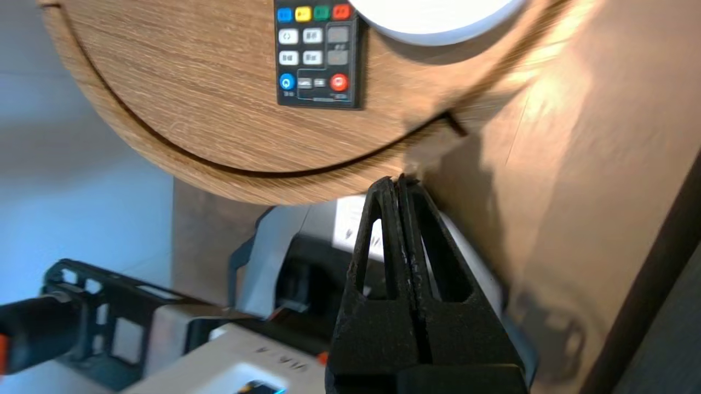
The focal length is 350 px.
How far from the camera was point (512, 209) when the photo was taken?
0.717m

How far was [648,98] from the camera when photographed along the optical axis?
0.583m

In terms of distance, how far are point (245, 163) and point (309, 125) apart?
2.13 inches

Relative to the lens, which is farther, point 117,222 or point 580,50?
point 117,222

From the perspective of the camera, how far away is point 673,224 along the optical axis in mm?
611

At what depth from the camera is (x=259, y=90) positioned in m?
0.211

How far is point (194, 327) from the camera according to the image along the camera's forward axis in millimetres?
434

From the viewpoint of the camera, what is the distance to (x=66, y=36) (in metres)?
0.262

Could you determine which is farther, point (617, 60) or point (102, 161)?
point (102, 161)

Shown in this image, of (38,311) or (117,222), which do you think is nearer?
(38,311)

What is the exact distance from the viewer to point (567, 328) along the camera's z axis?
27.90 inches

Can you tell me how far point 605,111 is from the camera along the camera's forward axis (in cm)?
61.5

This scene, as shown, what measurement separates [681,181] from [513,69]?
25.22 inches

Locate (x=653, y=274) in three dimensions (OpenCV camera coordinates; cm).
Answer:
(54.2, 13.4, 63.4)

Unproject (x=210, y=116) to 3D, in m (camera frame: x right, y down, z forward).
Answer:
(-0.091, -0.053, 0.229)

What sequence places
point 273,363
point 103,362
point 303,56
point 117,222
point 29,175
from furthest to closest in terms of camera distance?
point 117,222 → point 29,175 → point 103,362 → point 273,363 → point 303,56

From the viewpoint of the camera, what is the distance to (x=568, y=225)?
0.680 metres

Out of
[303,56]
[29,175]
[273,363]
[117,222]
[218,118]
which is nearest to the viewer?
[303,56]

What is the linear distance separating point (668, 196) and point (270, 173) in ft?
2.305

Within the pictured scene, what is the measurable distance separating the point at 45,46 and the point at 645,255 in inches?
45.43

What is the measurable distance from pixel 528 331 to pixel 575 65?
528 millimetres

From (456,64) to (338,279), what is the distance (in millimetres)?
502

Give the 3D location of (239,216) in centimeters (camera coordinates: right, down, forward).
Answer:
(-29.8, 4.5, 95.6)
